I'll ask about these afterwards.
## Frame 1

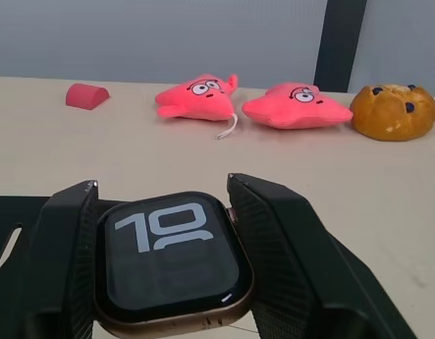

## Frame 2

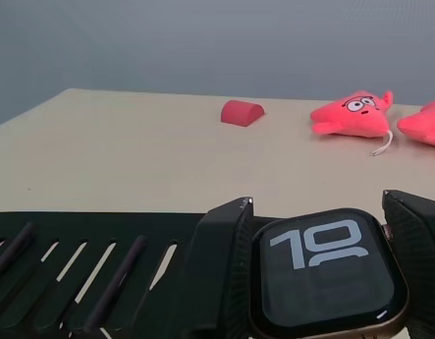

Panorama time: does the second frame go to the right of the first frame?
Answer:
no
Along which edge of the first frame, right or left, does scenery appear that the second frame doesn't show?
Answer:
right
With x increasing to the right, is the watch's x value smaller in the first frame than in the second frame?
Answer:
yes
